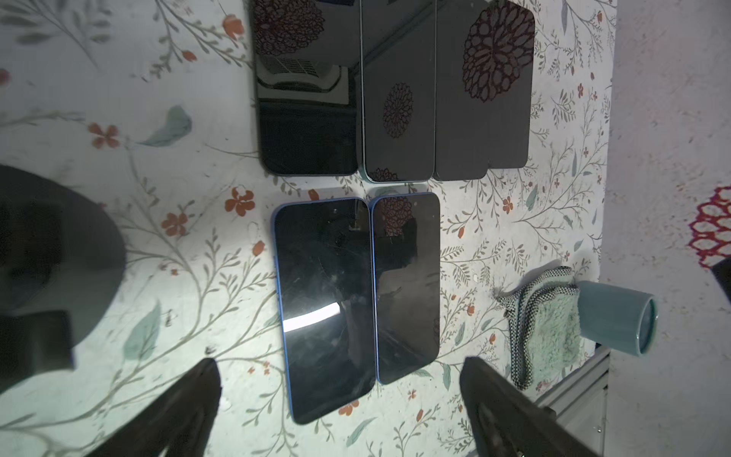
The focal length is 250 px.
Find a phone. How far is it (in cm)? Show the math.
Position in the image: (323, 264)
Edge pixels: (319, 201), (333, 410)
Span in the image = sqrt((333 - 319)^2 + (410 - 201)^2) = 209 px
Physical span ≈ 14.7 cm
Depth = focal length * physical span / span in the image = 250 * 14.7 / 209 = 17.6 cm
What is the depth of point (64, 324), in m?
0.12
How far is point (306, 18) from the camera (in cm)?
16.0
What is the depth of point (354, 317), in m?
0.20
